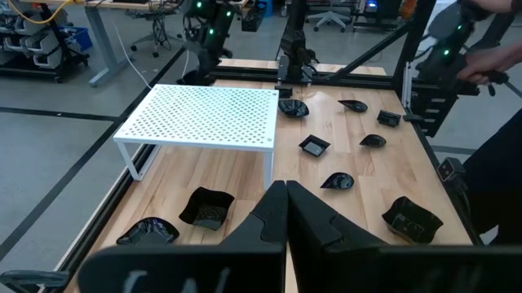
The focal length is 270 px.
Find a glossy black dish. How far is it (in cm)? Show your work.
Position in the image: (339, 181)
Edge pixels: (325, 181), (353, 181)
Size in pixels = 353 - 325 = 28 px
Physical size ~ 6.7 cm
Depth = focal length * physical size / size in pixels = 270 * 6.7 / 28 = 64.6 cm
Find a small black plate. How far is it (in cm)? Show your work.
Position in the image: (314, 146)
Edge pixels: (304, 141), (323, 150)
Size in pixels = sqrt((323 - 304)**2 + (150 - 141)**2) = 21 px
Physical size ~ 5.7 cm
Depth = focal length * physical size / size in pixels = 270 * 5.7 / 21 = 73.3 cm
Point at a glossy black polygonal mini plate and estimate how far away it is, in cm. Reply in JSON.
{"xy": [412, 222], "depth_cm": 50.5}
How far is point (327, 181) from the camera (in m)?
0.598
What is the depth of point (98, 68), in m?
2.879
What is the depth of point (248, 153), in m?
0.692
